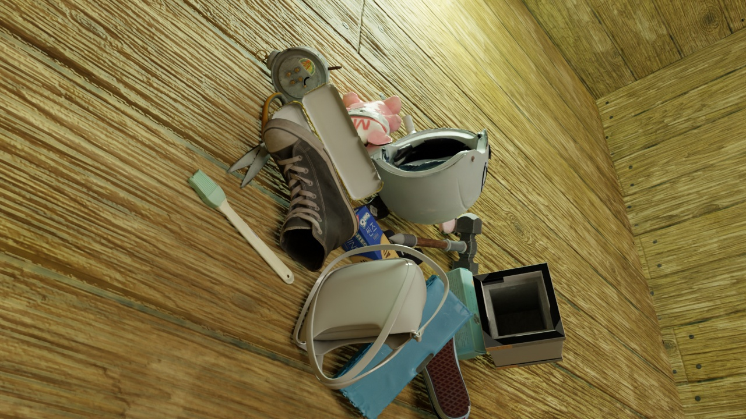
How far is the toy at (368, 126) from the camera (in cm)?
102.4
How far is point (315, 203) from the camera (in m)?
0.780
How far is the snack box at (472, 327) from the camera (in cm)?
107.7
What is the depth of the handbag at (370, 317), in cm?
75.1
